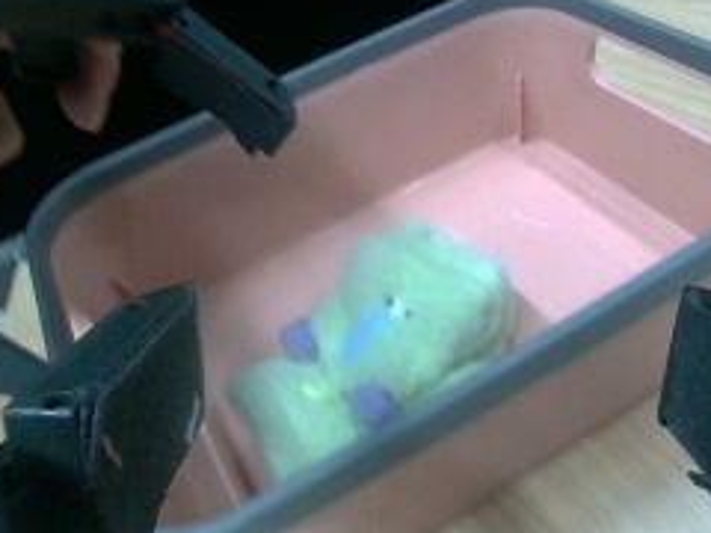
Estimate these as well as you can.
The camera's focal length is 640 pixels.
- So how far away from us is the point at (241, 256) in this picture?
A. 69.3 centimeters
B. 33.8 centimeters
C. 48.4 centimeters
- B. 33.8 centimeters
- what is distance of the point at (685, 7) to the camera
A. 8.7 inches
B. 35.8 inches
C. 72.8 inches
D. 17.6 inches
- D. 17.6 inches
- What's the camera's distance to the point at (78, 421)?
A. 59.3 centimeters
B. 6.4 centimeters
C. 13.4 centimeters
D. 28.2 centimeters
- B. 6.4 centimeters
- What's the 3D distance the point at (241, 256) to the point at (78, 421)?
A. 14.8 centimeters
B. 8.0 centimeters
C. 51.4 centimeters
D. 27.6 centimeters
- D. 27.6 centimeters
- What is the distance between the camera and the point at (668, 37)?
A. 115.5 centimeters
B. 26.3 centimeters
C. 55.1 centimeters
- B. 26.3 centimeters
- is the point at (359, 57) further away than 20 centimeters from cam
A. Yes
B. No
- A. Yes
